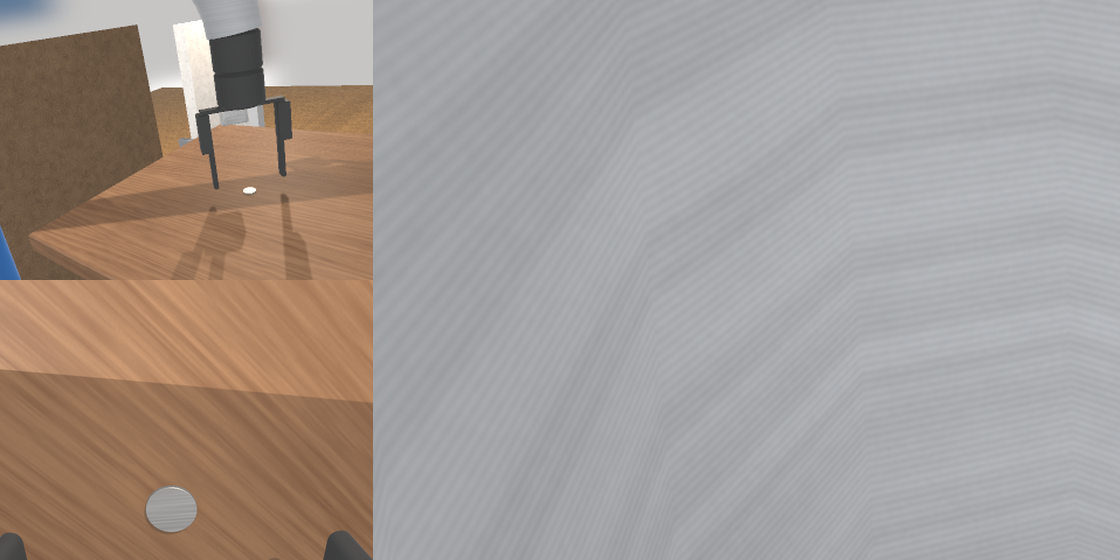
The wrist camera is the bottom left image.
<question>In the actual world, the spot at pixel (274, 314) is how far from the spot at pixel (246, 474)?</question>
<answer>roughly 6.0 cm</answer>
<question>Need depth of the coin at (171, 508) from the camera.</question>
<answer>roughly 10.7 cm</answer>
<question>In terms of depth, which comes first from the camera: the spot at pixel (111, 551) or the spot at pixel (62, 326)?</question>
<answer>the spot at pixel (62, 326)</answer>
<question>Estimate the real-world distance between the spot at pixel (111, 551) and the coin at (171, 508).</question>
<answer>roughly 3.5 cm</answer>
